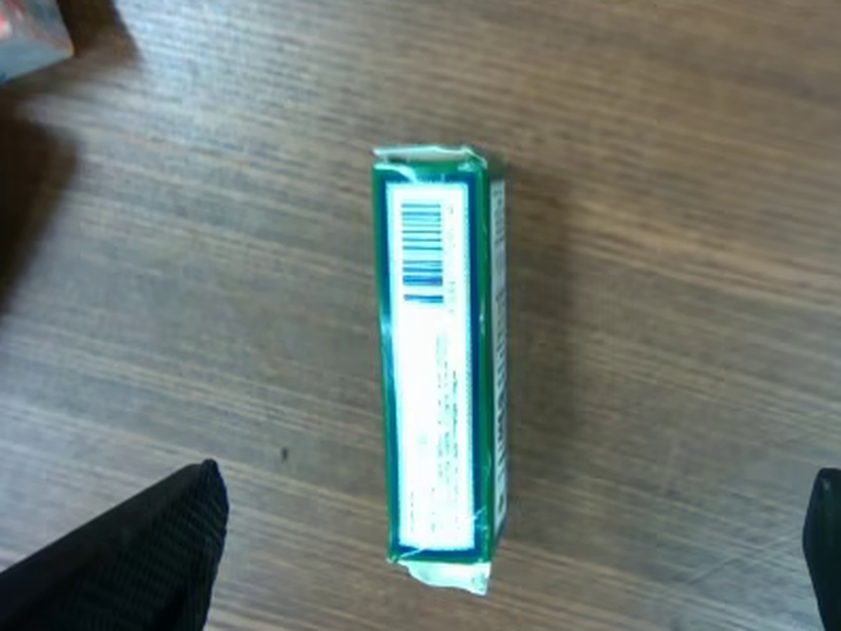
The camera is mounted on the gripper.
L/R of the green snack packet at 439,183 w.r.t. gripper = Left
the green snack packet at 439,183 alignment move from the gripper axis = 1.6 cm to the left and 2.4 cm up
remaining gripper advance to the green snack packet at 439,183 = 6.4 cm
